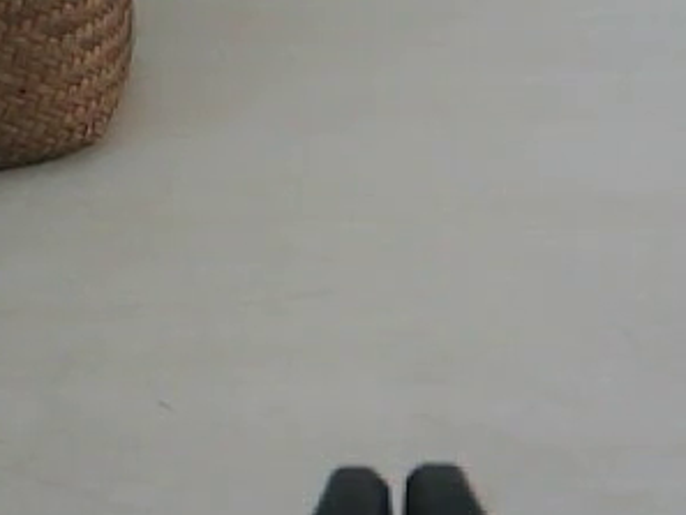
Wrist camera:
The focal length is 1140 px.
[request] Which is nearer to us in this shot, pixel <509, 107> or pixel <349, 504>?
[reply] pixel <349, 504>
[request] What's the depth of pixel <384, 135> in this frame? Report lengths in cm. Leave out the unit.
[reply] 52.6
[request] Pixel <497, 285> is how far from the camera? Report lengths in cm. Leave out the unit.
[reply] 42.8
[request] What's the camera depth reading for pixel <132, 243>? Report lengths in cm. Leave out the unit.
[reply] 47.3
